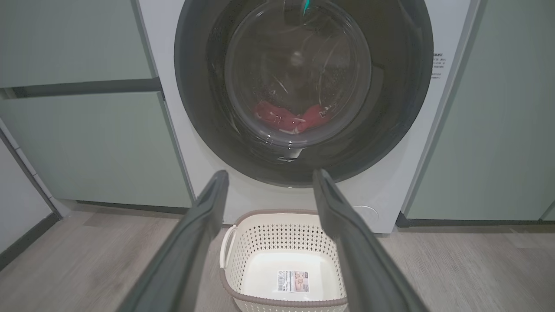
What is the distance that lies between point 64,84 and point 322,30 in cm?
65.5

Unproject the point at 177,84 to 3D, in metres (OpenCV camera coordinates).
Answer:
(-0.214, -0.170, 0.451)

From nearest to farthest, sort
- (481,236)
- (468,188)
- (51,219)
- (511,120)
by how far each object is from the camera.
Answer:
(511,120) → (468,188) → (481,236) → (51,219)

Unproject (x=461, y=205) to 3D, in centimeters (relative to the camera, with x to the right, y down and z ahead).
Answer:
(53.5, 12.1, 60.2)

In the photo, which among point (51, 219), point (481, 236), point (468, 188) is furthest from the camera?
point (51, 219)

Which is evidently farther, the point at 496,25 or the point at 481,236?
the point at 481,236

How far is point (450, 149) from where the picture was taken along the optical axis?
1.675 feet

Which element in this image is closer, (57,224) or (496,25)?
(496,25)

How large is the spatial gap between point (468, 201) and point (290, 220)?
0.52 m

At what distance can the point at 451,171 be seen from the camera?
1.783 feet

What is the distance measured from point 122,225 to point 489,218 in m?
1.25

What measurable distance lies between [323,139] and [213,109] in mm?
269

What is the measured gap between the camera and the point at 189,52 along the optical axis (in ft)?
1.33

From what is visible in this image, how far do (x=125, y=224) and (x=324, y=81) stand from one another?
85.8 centimetres

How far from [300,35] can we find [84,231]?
0.98m

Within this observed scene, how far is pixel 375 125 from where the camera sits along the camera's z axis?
451 mm

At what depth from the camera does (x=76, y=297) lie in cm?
56.1

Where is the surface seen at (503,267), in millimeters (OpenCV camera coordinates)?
(665, 304, 586)

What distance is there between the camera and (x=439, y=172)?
547 millimetres

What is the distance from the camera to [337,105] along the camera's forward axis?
52.3 cm

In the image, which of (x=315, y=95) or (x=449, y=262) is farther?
(x=449, y=262)

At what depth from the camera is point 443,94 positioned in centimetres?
44.2

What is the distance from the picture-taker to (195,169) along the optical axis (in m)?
0.61
